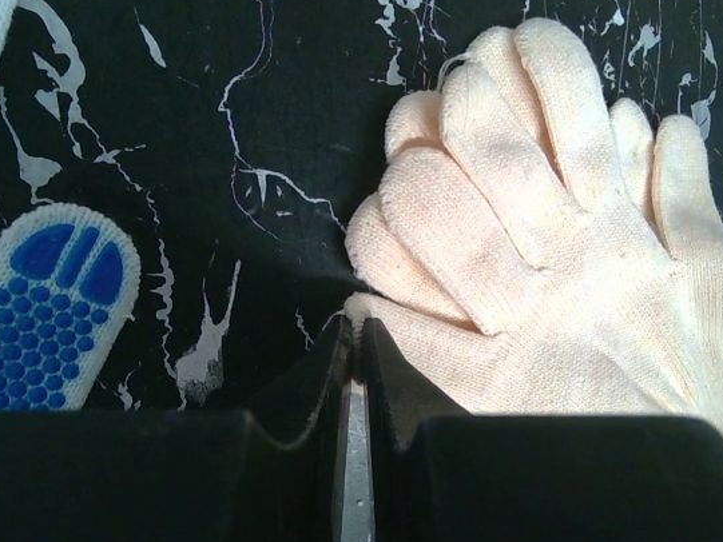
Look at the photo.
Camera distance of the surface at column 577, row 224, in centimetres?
About 17.4 cm.
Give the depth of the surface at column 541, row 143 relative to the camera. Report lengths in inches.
Roughly 6.7 in.
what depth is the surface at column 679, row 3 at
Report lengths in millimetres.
About 211 mm.
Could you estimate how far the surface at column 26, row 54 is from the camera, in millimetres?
Around 113 mm.
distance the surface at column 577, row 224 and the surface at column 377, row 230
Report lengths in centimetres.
They're about 7.3 cm apart.
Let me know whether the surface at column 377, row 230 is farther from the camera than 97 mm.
Yes.
